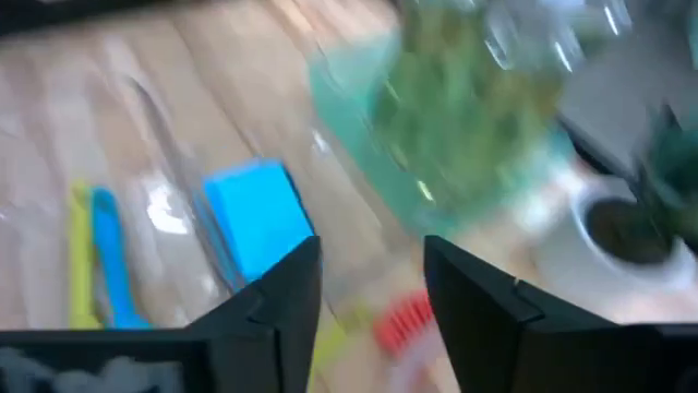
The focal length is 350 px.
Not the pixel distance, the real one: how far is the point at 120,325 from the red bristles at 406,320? Approximately 9.7 in.
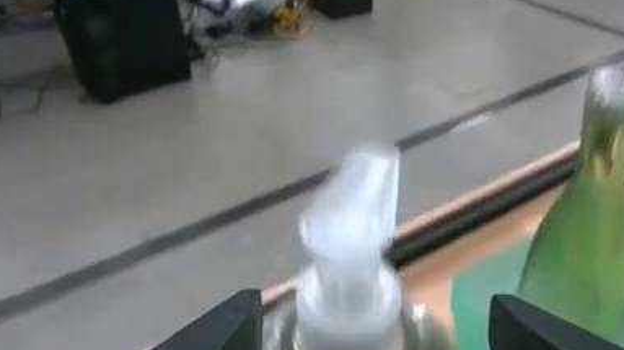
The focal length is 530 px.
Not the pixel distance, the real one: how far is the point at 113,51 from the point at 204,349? Approximately 98.1 in.
